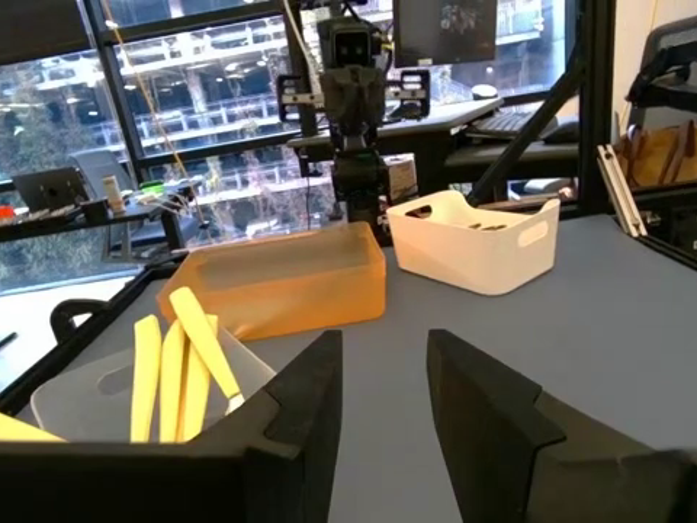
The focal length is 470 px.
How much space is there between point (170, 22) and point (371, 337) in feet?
11.587

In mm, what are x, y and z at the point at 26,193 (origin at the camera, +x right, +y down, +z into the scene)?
(-1597, -335, 2286)

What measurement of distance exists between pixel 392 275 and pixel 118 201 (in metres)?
1.889

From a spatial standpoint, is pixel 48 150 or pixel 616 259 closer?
pixel 616 259

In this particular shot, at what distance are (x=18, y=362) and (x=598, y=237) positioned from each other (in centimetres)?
280.3

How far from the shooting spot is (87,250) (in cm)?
330.2

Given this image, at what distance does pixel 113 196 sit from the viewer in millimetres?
2142

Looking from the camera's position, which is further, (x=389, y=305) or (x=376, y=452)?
(x=389, y=305)

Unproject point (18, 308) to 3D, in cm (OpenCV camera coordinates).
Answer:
(-226.2, 32.3, 314.3)

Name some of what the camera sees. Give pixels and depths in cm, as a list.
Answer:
- brown tray (292,284): 50.4 cm

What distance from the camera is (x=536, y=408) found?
0.069 metres

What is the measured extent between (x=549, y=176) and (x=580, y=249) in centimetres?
34.3

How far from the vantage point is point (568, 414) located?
67 mm

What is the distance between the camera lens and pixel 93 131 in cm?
330.1

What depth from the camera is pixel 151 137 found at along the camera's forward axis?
11.053 feet

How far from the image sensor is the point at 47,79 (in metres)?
3.191

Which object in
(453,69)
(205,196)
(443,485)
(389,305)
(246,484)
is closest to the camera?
(246,484)

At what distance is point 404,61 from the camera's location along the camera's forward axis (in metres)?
1.137
